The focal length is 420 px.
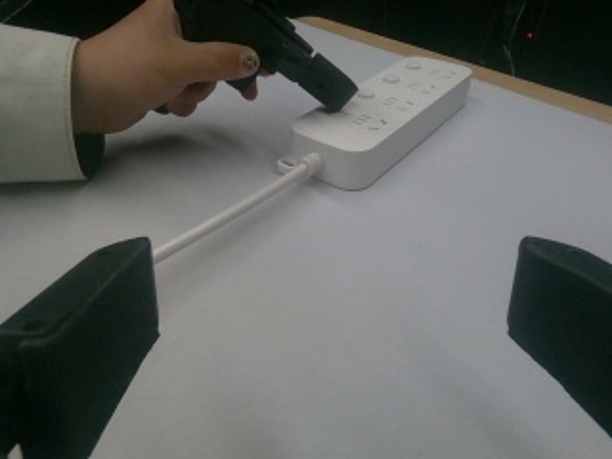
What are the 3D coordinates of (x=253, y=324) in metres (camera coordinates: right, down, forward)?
(-0.025, 0.045, 0.199)

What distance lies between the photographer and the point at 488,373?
0.18 meters

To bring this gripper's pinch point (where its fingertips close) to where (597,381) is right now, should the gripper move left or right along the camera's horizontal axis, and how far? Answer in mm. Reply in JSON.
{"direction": "right", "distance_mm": 50}

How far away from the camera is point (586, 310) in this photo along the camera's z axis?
79mm

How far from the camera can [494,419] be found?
0.549 ft

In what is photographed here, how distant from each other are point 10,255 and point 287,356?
0.560 ft

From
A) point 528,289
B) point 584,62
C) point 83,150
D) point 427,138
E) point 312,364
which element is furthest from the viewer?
point 584,62

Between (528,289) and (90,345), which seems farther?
(528,289)

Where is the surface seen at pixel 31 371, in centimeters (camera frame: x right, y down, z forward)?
(-3.8, 2.0, 5.6)

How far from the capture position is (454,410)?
0.17 meters

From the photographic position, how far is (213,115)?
0.37 meters

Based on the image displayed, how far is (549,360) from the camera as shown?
89 millimetres

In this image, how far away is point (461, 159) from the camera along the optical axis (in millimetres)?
323

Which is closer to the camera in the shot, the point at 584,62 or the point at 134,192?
the point at 134,192

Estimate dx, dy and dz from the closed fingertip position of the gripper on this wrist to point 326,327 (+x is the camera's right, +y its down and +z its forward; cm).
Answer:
(0.5, 4.0, 8.6)

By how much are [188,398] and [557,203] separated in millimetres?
259

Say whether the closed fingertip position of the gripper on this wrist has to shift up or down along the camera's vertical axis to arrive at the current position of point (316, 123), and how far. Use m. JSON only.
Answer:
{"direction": "up", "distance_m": 0.082}

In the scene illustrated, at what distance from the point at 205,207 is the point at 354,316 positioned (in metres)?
0.12

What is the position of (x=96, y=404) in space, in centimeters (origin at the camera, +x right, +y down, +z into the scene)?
(-3.5, 2.9, 6.7)

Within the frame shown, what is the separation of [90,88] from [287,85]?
8.72 inches

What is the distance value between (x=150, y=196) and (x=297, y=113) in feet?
0.55

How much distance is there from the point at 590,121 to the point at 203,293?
37.2cm

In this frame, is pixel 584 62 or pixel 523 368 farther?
pixel 584 62

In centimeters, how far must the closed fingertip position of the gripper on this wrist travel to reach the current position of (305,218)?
15.0

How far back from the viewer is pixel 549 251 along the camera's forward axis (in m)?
0.09

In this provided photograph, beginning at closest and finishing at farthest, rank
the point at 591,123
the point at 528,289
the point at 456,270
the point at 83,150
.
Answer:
1. the point at 528,289
2. the point at 456,270
3. the point at 83,150
4. the point at 591,123

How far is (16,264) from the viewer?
8.78 inches
